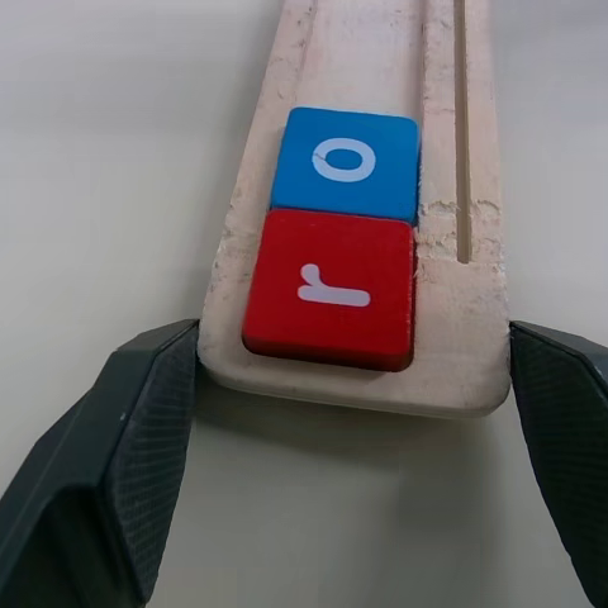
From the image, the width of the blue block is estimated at 3.0 centimetres.
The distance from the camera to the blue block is 10.7 centimetres.
